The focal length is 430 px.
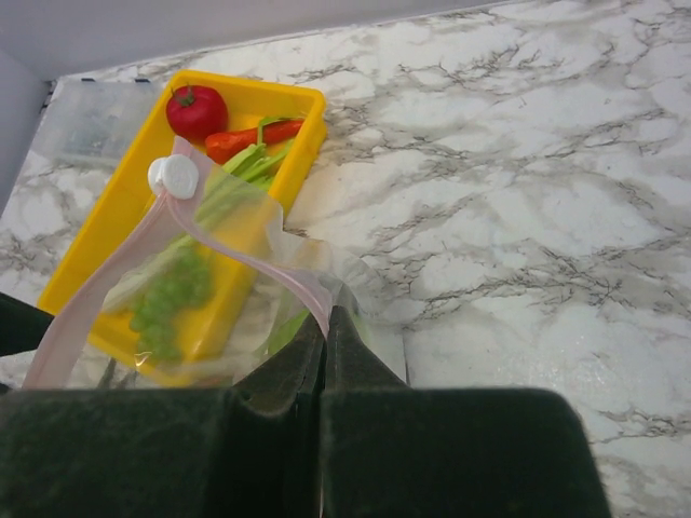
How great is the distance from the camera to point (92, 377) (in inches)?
20.75

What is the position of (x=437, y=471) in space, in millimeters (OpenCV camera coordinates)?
(6, 15, 30)

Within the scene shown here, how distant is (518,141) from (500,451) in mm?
503

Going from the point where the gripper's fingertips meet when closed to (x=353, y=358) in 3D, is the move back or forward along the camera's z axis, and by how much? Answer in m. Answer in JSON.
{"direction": "back", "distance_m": 0.052}

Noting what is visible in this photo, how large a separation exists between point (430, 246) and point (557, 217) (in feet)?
0.436

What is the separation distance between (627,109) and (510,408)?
0.541 metres

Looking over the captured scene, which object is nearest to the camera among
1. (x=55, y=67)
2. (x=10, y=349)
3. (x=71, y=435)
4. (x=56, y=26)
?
(x=71, y=435)

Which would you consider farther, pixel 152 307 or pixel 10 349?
pixel 152 307

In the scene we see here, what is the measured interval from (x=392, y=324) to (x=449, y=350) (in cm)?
6.3

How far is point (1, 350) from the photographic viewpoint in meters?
0.200

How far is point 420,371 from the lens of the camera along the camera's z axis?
42.0 cm

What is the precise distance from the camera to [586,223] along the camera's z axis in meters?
0.424

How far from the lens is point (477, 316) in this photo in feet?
1.388

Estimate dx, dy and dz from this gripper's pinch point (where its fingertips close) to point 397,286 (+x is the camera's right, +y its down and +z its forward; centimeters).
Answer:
(5.9, 0.8, 30.8)

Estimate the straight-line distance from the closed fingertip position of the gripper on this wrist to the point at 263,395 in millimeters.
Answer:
74

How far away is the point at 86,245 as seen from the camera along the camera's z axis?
535 millimetres

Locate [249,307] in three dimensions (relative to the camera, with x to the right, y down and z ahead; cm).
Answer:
(-11.6, 5.4, 49.9)

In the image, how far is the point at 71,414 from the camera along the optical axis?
3.3 cm

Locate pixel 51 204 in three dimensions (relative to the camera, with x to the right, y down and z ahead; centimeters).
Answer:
(-46.9, -9.0, 66.1)

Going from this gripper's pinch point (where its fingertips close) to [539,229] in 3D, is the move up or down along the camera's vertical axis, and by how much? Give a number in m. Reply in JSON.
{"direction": "up", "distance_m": 0.053}

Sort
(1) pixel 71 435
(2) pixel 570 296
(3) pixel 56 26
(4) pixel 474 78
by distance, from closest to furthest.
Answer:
(1) pixel 71 435
(2) pixel 570 296
(4) pixel 474 78
(3) pixel 56 26

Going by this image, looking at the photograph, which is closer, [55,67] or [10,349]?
[10,349]

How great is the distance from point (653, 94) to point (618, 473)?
38.5 cm

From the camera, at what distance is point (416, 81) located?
546mm

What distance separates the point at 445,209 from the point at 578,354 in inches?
7.72

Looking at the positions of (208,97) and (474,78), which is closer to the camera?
(474,78)

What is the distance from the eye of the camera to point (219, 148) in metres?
0.549
